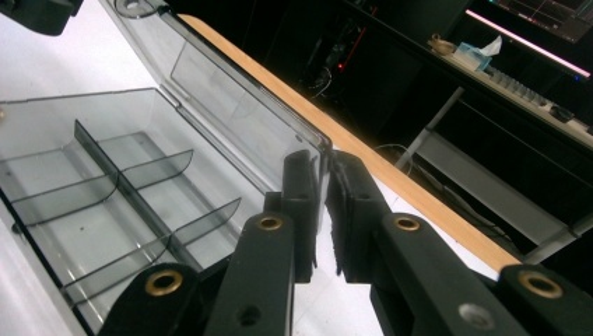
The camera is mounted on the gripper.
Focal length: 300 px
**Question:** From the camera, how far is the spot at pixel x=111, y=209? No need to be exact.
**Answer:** I'd estimate 0.20 metres.

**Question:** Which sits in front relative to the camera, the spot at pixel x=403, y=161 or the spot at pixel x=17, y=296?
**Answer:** Looks like the spot at pixel x=17, y=296.

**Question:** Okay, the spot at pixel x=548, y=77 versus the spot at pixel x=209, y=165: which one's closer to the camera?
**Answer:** The spot at pixel x=209, y=165, by the look of it.

